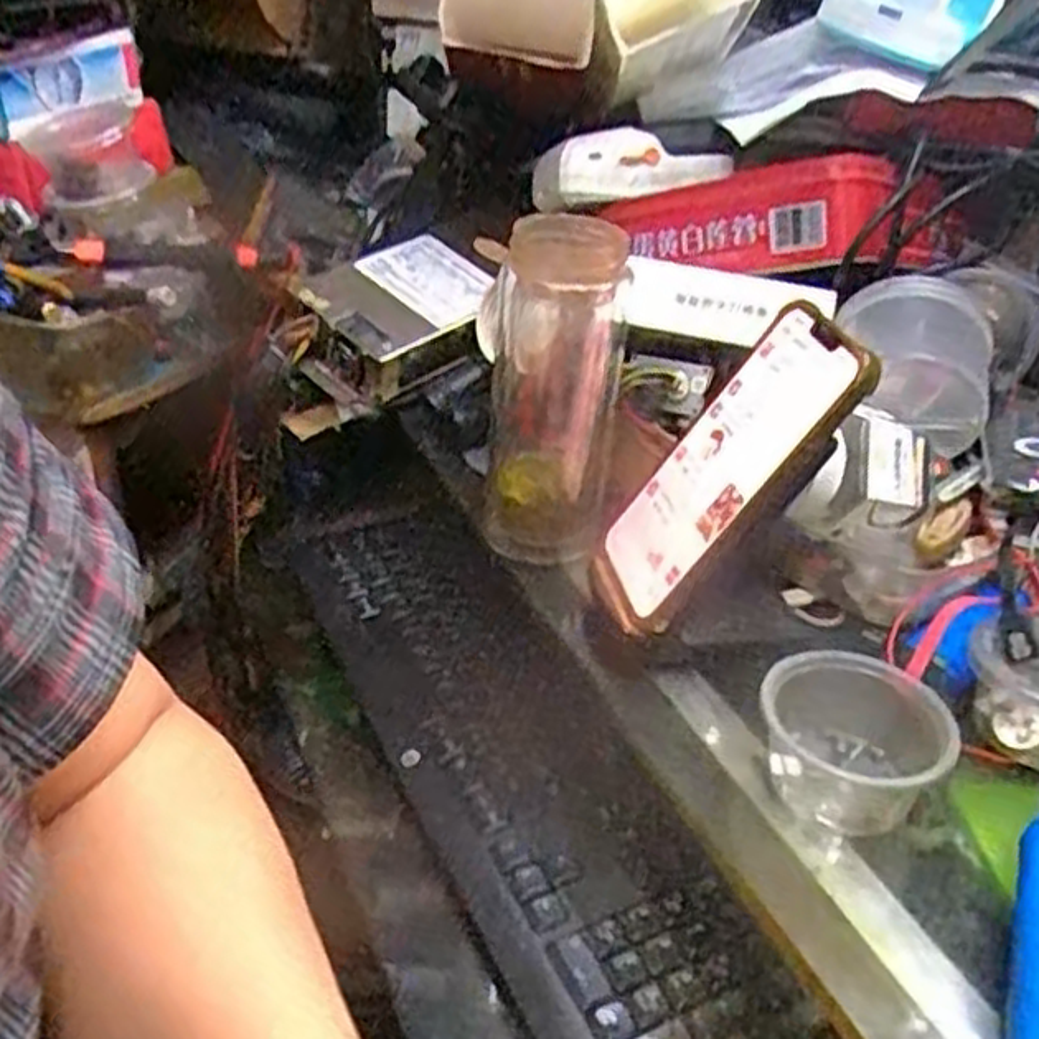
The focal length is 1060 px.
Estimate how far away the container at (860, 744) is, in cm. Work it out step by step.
Edge pixels: (767, 743), (962, 744)
Actual span across the view ≈ 8.2 cm
Span in pixels = √((962 − 767)² + (744 − 743)²) = 195 px
Distance = focal length × actual span / span in pixels = 1060 × 8.2 / 195 = 44.6 cm
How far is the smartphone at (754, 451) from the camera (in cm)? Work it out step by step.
Edge pixels: (843, 331), (613, 622)
Actual span across the view ≈ 17.1 cm
Span in pixels = √((843 − 613)² + (622 − 331)²) = 371 px
Distance = focal length × actual span / span in pixels = 1060 × 17.1 / 371 = 48.9 cm
